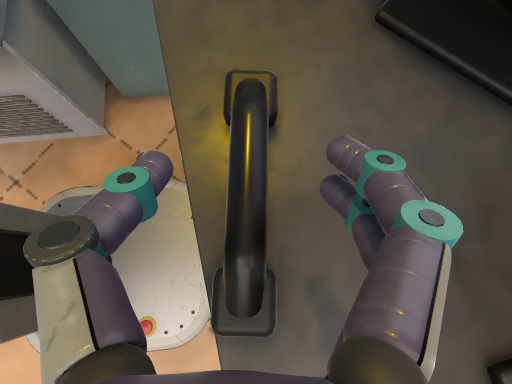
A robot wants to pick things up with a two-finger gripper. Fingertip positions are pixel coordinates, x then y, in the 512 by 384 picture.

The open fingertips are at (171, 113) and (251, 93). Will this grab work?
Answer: No

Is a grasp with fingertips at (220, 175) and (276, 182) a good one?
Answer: Yes

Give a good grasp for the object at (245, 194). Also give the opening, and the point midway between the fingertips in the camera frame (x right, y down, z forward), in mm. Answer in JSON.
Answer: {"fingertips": [[214, 189], [281, 191]], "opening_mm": 50, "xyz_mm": [-6, -1, 206]}

